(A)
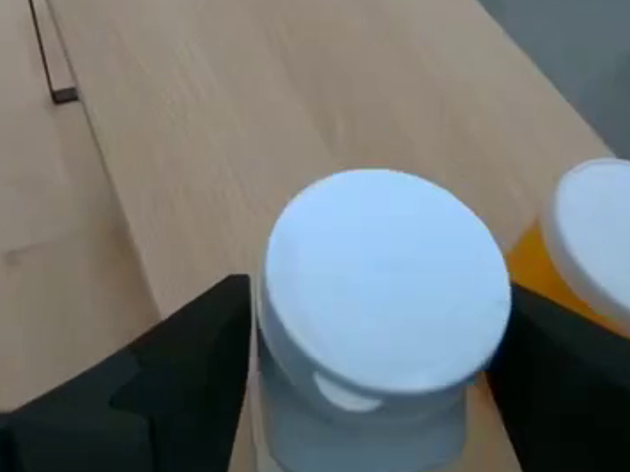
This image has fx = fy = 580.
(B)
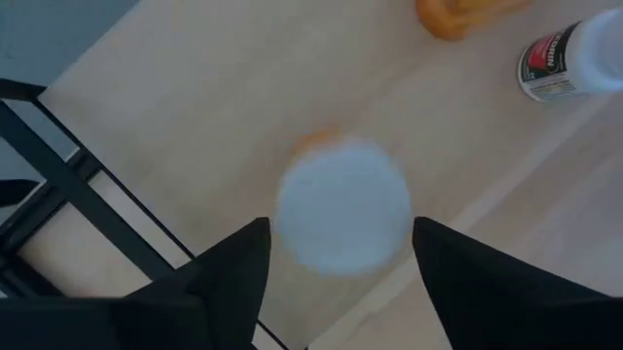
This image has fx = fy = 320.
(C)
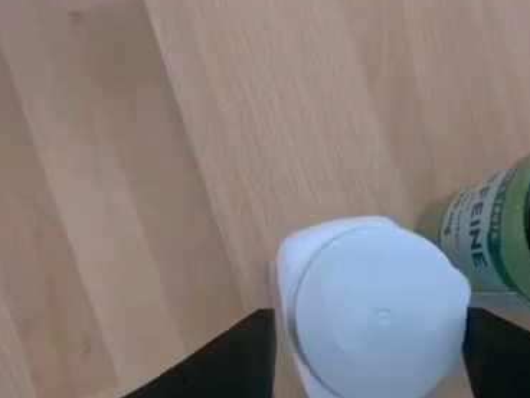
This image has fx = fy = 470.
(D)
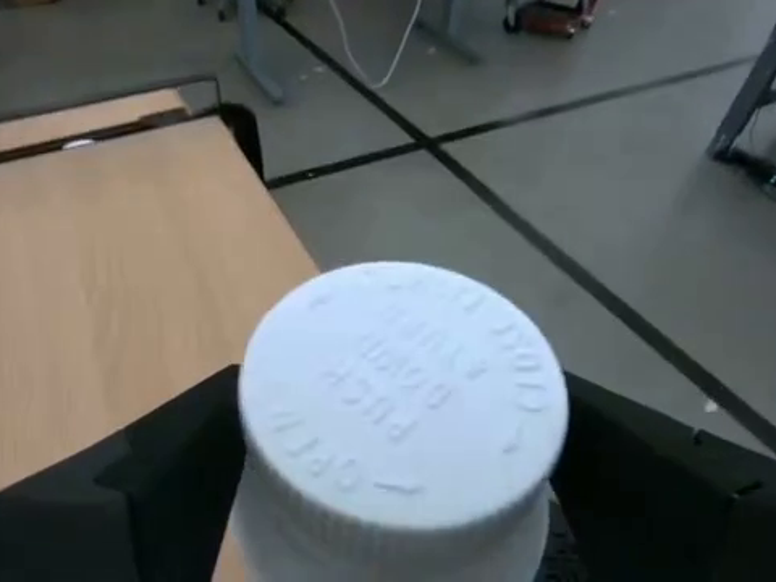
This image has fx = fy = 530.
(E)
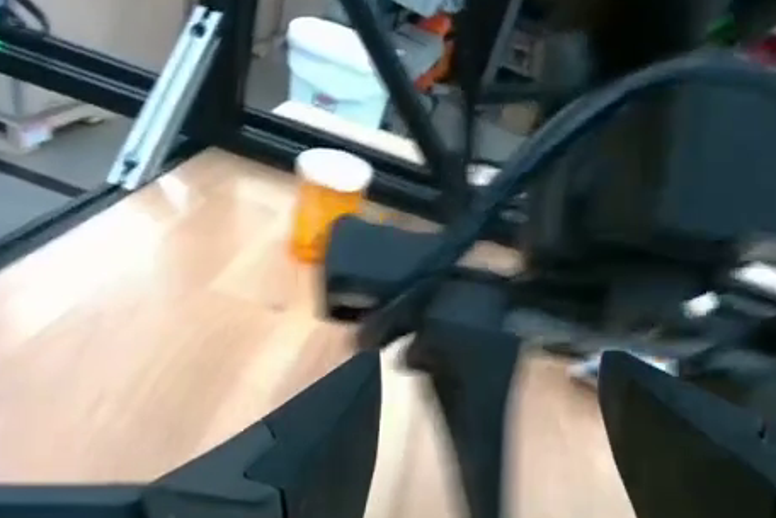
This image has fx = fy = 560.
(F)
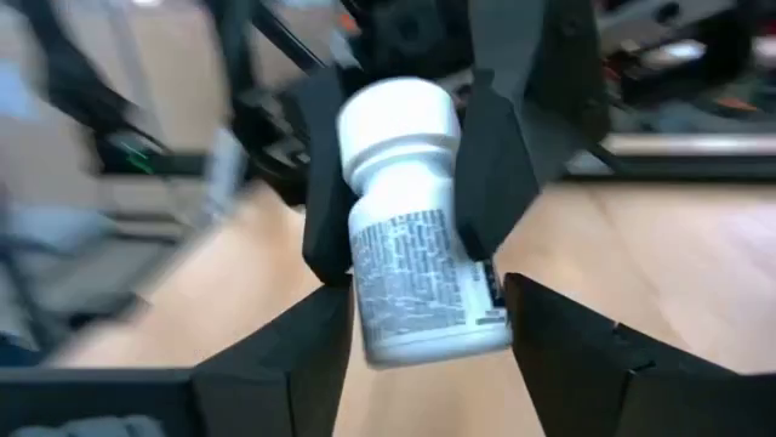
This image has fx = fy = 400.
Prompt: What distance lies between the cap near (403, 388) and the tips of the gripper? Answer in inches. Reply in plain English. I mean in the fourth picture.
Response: From the end effector fingertips to the cap near (403, 388) it is 1.1 inches.

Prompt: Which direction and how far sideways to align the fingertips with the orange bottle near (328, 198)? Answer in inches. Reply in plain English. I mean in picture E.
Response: The left/right displacement of the orange bottle near (328, 198) relative to the tool tip is 3.1 inches left.

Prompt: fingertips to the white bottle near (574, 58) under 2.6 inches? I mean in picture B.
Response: No

